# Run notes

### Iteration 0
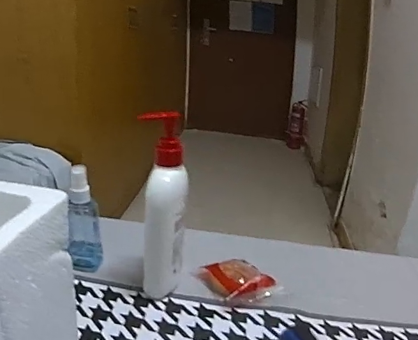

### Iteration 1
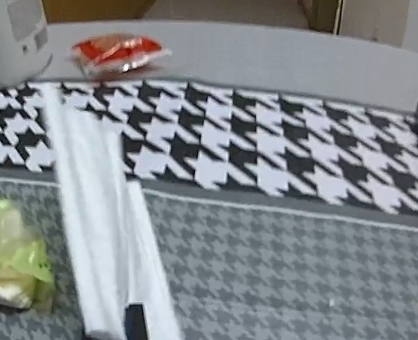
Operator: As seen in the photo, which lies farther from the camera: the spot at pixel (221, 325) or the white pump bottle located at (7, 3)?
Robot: Looks like the white pump bottle located at (7, 3).
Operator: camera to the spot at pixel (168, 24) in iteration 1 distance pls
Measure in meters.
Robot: Looks like 0.42 metres.
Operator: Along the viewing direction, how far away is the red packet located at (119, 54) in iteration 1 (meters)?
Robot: The camera is 0.31 metres from the red packet located at (119, 54) in iteration 1.
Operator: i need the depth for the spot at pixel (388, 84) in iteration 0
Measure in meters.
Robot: Somewhere near 1.62 metres.
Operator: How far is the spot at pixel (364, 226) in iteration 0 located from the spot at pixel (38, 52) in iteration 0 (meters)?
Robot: Estimated: 1.63 metres.
